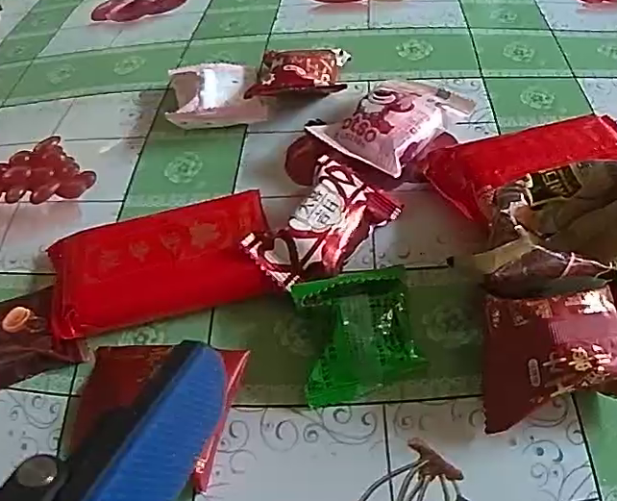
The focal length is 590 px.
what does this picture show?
it shows an assortment of colorful wrapped packets spread out on a green and white checked surface, with part of a blue and black gripper in the corner.

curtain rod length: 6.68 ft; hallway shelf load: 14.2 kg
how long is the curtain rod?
6.68 ft

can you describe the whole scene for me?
a bunch of small wrapped packets, mostly red with some pink, white, brown and green ones, are scattered over a tabletop. the surface has a green and white checked pattern with fruit printed on it. a blue and black gripper part pokes in from the bottom left.

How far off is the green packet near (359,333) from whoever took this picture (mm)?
The camera sees the green packet near (359,333) at a depth of 203 mm.

